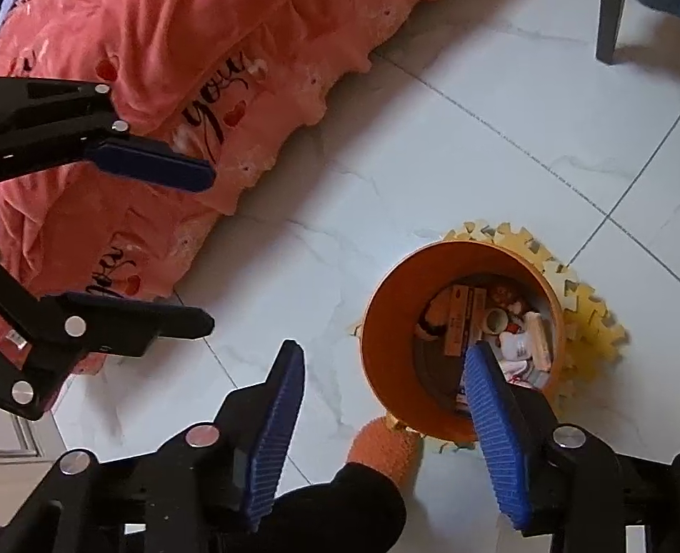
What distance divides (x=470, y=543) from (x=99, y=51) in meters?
1.035

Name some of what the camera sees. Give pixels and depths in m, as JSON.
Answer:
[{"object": "trash", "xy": [488, 324], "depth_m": 0.640}, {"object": "yellow foam mat", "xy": [585, 324], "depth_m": 0.625}]

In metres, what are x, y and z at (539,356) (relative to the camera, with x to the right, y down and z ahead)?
(0.293, 0.124, 0.601)

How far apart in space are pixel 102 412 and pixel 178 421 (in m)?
0.351

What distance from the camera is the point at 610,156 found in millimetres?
691

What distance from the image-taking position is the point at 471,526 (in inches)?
26.95

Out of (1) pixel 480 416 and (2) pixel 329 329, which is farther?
(2) pixel 329 329

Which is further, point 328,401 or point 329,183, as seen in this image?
point 329,183

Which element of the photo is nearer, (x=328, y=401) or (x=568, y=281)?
(x=568, y=281)

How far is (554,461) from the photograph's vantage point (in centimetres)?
7.3

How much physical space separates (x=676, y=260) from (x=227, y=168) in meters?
0.877

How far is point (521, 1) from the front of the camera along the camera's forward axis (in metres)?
0.815

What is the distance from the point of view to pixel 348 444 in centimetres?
80.9

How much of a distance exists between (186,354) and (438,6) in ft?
3.418

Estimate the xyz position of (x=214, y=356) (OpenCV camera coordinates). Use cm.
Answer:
(-29.2, 18.8, 98.9)

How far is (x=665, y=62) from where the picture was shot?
2.149ft

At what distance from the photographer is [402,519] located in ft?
2.185

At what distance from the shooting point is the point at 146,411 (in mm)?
1071
